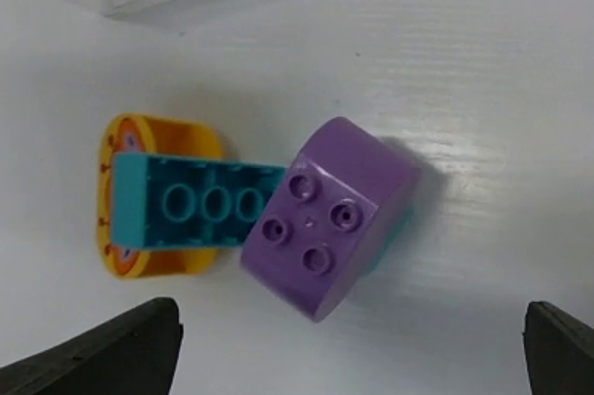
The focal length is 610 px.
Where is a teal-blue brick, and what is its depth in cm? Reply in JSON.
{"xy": [188, 204], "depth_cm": 21.1}
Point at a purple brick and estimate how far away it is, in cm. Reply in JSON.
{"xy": [328, 215], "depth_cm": 18.4}
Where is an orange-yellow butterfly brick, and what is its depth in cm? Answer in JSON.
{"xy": [181, 139], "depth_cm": 23.7}
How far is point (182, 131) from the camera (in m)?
0.241
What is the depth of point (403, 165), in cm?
19.5
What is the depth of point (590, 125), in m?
0.220
